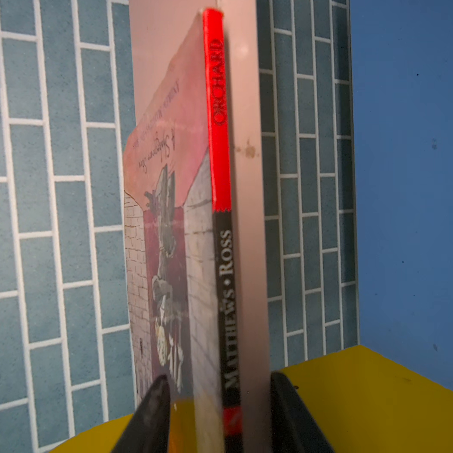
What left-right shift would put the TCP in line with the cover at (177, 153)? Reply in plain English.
1.3 cm to the left to line up with the cover.
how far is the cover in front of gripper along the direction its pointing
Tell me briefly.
It's 2.4 cm.
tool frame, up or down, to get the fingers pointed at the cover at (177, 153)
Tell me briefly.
The gripper should go up.
